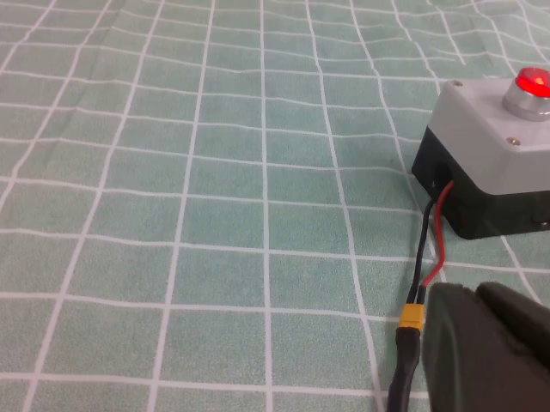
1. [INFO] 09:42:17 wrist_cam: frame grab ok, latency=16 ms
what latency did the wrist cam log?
16 ms
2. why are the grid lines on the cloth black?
They're not black, the grid lines on the cloth are white.
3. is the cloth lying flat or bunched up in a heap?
It's spread out flat, with some slight ripples.
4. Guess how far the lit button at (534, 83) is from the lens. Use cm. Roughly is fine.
The camera is 28 cm from the lit button at (534, 83).
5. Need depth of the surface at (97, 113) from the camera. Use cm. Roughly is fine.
About 37 cm.
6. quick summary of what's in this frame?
A grey and black box with a red button on top and a red and a black wire beside it sits on a green cloth with a white grid, with a dark gripper part at the lower right.
